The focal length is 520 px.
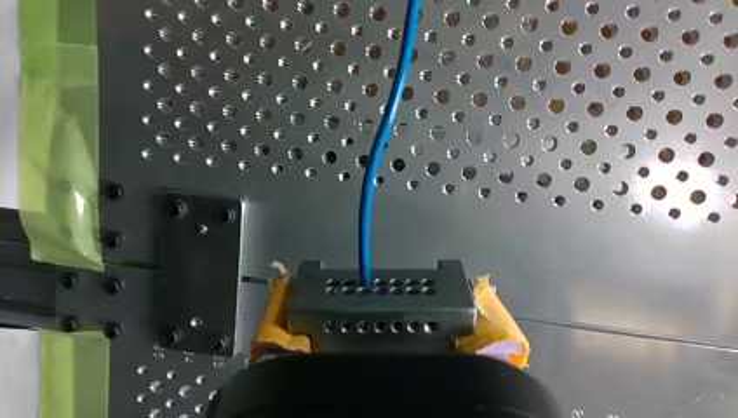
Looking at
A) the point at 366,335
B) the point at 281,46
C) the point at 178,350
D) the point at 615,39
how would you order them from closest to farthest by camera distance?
the point at 366,335
the point at 615,39
the point at 281,46
the point at 178,350

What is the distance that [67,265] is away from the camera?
335 mm

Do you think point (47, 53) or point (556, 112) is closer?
point (556, 112)

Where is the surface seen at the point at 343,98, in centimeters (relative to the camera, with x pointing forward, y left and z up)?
(29.4, 1.5, 7.0)

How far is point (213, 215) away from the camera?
1.023 ft

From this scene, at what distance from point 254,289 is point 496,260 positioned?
146 mm

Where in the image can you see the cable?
(371,175)

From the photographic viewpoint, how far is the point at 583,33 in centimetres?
27.2

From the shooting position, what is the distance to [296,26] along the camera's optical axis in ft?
0.954

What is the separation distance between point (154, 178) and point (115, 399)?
151mm

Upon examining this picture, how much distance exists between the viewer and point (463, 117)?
287 mm

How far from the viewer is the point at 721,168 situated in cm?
27.4

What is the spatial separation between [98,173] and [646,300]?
328 millimetres

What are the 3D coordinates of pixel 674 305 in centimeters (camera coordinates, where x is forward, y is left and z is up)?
(28.9, -16.7, -4.5)

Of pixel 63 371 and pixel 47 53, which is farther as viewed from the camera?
pixel 63 371

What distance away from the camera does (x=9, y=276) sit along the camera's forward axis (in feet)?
1.145

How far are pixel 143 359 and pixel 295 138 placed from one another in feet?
0.575

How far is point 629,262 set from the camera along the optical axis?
0.947 ft

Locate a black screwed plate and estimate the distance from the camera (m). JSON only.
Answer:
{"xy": [199, 269], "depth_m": 0.320}
